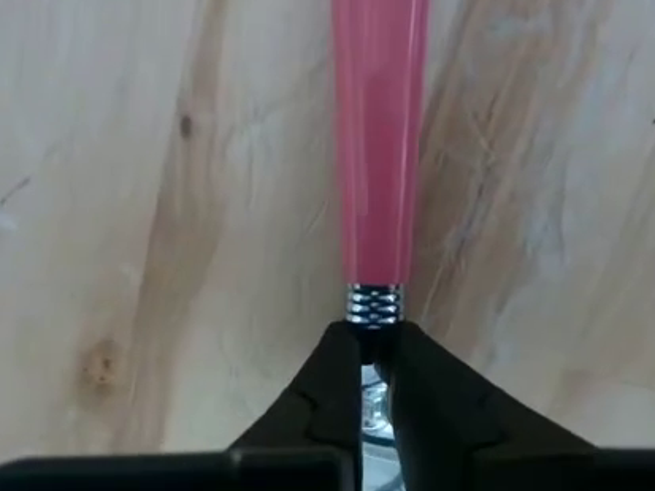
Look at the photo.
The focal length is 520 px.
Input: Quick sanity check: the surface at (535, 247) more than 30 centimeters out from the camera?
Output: no
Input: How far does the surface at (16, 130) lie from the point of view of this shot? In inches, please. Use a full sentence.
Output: Relative to the camera, the surface at (16, 130) sits at a depth of 3.8 inches.
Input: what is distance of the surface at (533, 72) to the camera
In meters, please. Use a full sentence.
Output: The distance between the lens and the surface at (533, 72) is 0.097 meters.
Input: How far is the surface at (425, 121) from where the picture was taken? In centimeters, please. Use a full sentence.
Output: The surface at (425, 121) has a depth from the camera of 9.9 centimeters.
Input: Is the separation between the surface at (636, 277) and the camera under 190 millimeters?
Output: yes
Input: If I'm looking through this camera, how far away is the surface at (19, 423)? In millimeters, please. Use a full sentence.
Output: In this image, the depth of the surface at (19, 423) is roughly 112 millimeters.
